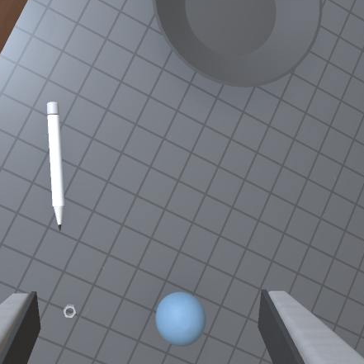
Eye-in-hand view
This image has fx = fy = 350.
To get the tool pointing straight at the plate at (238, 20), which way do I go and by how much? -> right by 8.9 centimeters; up by 11.3 centimeters
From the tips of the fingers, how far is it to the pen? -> about 21.3 centimeters
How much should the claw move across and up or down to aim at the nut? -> left by 6.8 centimeters; down by 13.8 centimeters
